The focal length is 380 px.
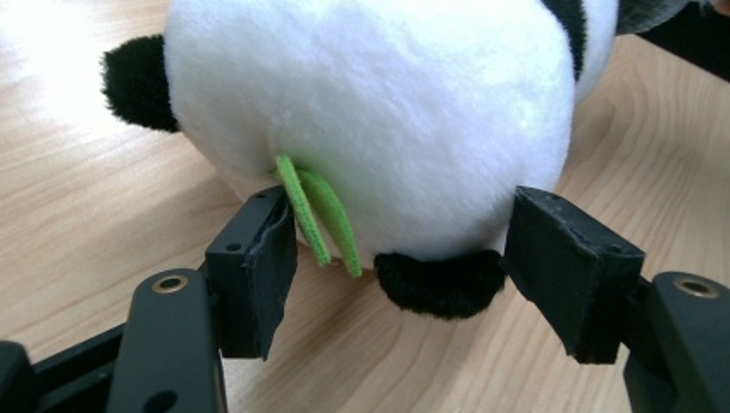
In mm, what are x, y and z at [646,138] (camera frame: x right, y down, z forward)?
(221, -54, 291)

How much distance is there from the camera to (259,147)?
9.9 centimetres

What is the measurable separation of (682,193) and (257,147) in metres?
0.293

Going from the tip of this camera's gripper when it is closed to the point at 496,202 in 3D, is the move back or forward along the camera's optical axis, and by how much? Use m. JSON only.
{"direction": "back", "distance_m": 0.018}

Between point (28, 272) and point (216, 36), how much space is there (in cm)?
11.1

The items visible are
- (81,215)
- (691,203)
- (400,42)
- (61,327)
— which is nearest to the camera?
(400,42)

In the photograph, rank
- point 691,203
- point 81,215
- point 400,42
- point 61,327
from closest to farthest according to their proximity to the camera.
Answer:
point 400,42 → point 61,327 → point 81,215 → point 691,203

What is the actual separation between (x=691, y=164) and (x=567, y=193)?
0.451ft

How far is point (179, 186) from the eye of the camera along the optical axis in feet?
0.555

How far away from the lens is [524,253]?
0.092m

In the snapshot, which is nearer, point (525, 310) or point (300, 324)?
point (300, 324)

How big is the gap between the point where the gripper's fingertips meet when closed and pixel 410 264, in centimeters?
1.1

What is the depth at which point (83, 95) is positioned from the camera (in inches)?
7.47

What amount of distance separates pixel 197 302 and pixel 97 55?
218mm

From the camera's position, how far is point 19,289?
128 mm

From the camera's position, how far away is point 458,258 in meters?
0.118

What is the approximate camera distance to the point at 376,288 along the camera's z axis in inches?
6.27

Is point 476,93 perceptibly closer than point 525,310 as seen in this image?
Yes

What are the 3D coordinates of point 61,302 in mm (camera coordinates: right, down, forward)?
(-106, 33, 129)

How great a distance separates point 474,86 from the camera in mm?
100

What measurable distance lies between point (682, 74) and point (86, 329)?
1.766ft

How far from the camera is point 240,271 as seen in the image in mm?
69

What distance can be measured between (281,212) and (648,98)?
386 mm

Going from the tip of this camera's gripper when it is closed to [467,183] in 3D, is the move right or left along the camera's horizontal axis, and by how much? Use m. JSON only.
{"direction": "right", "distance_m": 0.019}

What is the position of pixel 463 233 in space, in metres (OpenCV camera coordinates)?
(0.029, 0.008, 0.108)

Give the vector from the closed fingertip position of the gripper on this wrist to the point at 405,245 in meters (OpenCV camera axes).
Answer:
(0.003, 0.004, 0.001)
